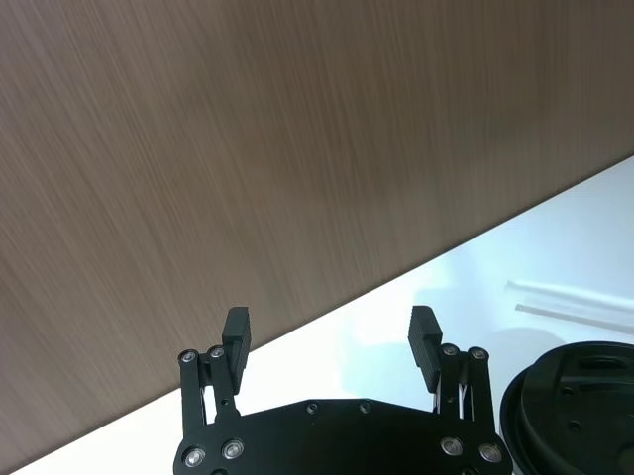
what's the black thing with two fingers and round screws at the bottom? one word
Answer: gripper
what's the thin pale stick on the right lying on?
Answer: the white surface
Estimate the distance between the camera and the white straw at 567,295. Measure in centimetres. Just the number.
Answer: 36.7
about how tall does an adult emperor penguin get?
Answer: an adult emperor penguin is usually a bit over 1 meter tall.
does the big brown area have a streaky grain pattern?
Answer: yes, it does
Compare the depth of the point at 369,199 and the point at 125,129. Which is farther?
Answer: point at 369,199
